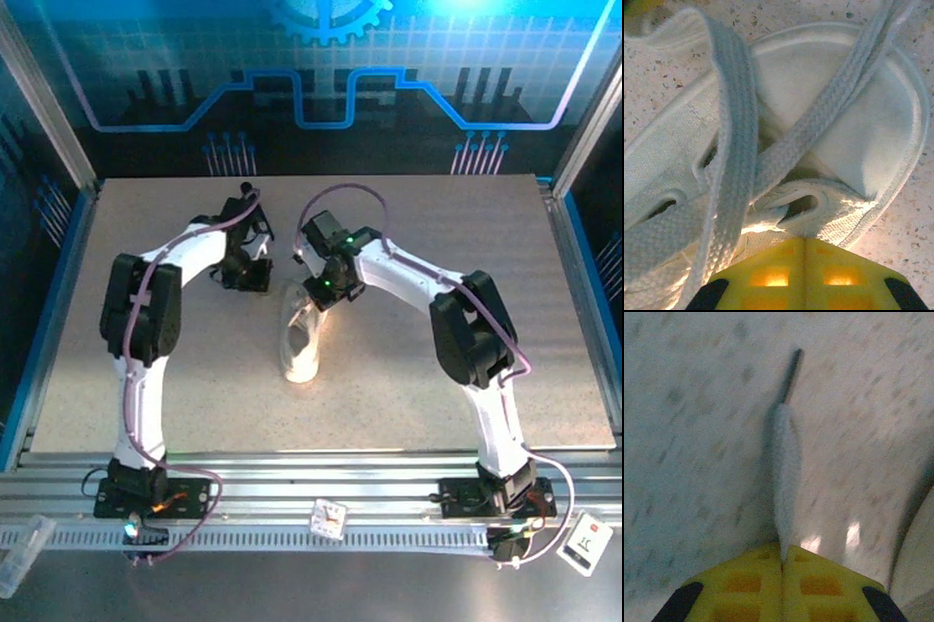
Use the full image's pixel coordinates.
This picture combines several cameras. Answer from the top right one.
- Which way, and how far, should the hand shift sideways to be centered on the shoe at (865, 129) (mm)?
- right 19 millimeters
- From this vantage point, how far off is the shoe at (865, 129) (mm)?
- 83 millimeters
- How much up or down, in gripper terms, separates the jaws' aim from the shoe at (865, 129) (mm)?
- up 44 millimeters
